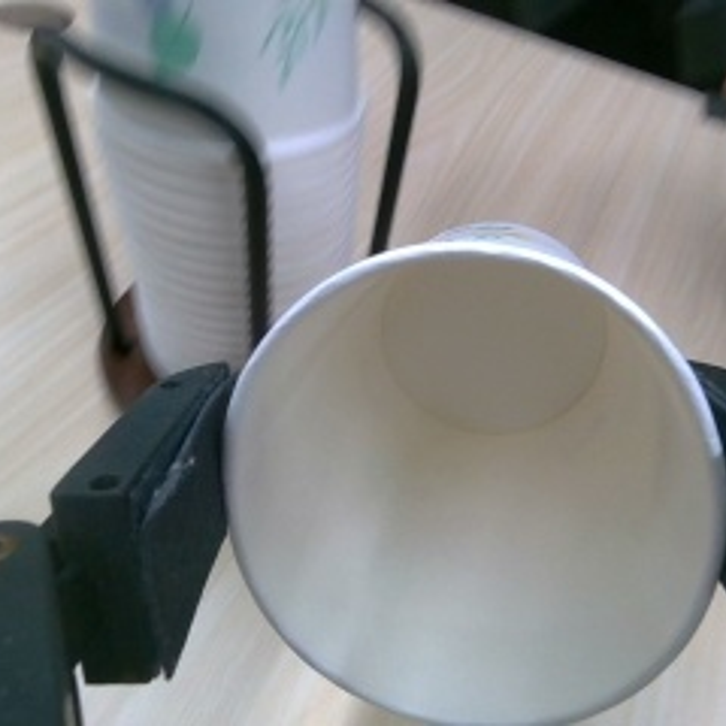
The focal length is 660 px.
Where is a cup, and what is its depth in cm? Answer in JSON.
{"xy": [473, 473], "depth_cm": 13.5}
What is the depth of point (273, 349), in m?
0.09
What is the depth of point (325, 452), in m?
0.11
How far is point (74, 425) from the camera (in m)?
0.23
